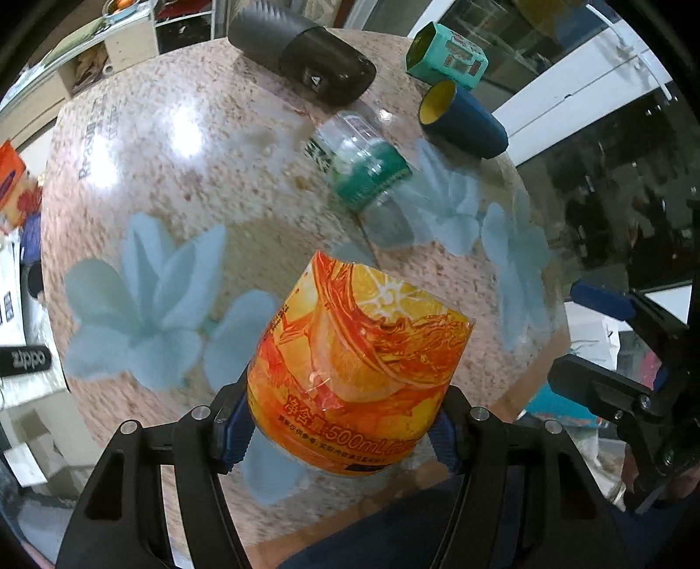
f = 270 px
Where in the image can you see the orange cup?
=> x=357, y=372
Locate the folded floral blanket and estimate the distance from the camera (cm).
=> no folded floral blanket in view
